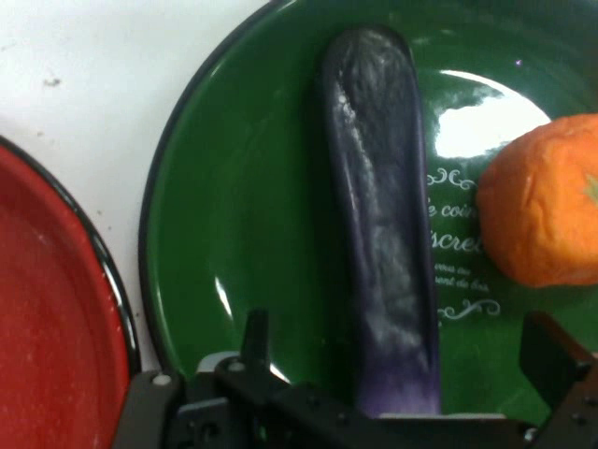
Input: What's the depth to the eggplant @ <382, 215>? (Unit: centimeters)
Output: 20.7 cm.
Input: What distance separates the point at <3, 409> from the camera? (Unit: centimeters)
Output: 23.4 cm.
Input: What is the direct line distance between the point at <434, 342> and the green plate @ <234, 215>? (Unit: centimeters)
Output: 9.4 cm.
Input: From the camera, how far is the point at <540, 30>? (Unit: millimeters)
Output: 241 mm.
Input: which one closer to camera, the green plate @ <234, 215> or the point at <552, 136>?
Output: The point at <552, 136>.
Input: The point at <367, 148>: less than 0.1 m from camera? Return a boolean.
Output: False
